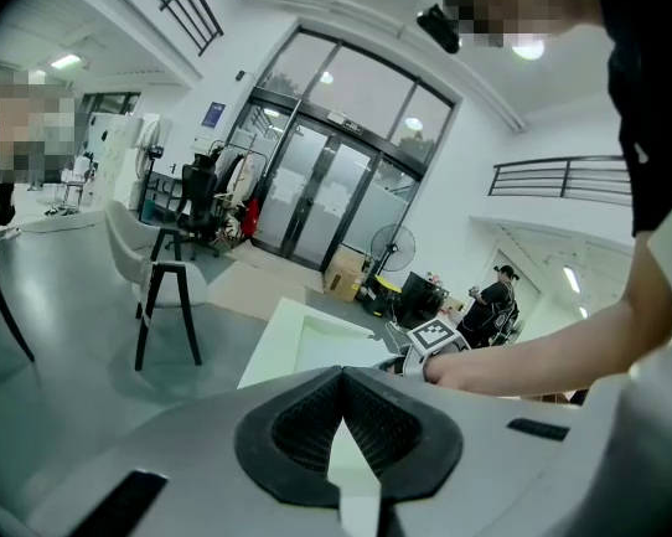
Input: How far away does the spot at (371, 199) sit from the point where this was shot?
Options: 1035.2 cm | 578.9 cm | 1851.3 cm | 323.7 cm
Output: 323.7 cm
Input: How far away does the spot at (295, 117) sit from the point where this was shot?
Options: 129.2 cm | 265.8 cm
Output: 265.8 cm
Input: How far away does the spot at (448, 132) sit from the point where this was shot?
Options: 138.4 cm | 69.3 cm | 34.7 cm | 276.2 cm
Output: 276.2 cm
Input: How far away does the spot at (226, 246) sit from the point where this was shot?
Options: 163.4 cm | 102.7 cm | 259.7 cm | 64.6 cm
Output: 259.7 cm
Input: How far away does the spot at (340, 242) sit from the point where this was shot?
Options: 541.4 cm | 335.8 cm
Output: 335.8 cm
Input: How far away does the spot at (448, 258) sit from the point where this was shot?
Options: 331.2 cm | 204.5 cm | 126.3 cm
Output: 331.2 cm
